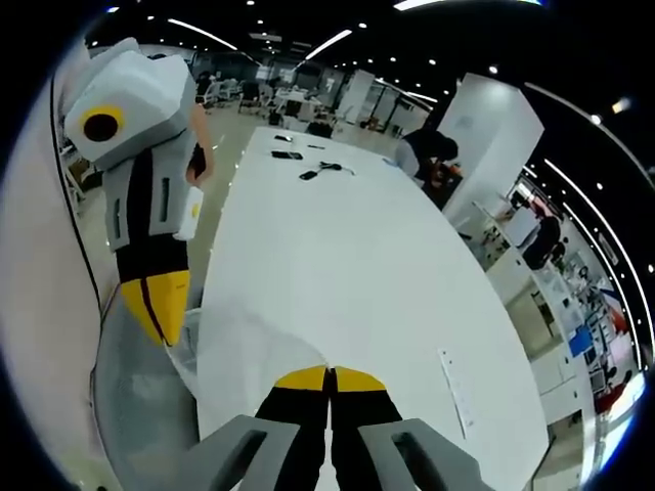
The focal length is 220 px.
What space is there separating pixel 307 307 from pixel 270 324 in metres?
0.096

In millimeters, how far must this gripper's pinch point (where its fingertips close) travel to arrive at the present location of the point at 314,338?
324

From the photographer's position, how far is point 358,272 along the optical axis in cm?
60.9

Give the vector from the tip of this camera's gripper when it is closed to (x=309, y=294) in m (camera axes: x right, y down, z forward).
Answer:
(-0.055, 0.018, 0.377)

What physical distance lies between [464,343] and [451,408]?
230mm

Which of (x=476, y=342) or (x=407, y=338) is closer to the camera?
(x=407, y=338)

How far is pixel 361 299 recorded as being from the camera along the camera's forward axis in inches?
21.49

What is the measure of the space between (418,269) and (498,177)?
283.0 centimetres

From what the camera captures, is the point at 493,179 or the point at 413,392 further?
the point at 493,179

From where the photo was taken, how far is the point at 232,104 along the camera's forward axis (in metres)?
4.308

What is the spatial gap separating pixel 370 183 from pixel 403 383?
3.258 feet

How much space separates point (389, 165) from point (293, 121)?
384.7cm

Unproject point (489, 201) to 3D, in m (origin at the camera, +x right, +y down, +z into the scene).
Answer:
(2.041, -0.784, 2.091)

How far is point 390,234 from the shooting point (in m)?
0.806

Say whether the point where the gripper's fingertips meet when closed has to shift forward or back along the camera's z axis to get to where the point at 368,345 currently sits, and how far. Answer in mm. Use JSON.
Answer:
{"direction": "forward", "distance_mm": 333}

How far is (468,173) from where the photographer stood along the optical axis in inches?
86.74

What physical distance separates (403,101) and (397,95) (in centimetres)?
25.8

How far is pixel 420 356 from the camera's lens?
0.477m

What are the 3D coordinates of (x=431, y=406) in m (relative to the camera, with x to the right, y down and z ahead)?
(0.244, 0.340, 0.385)

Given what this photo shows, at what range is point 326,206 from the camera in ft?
2.609

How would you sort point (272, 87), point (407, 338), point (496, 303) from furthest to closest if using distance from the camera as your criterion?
point (272, 87), point (496, 303), point (407, 338)

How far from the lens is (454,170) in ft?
7.415

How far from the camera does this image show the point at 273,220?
0.640 meters

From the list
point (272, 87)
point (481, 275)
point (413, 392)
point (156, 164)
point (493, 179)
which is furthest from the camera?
point (272, 87)

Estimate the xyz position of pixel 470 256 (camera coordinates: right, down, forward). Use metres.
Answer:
(0.758, -0.036, 0.976)

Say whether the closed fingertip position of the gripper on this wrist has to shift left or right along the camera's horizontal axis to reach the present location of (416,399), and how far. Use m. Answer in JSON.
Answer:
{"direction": "right", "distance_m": 0.189}

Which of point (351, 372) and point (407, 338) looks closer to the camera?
point (351, 372)
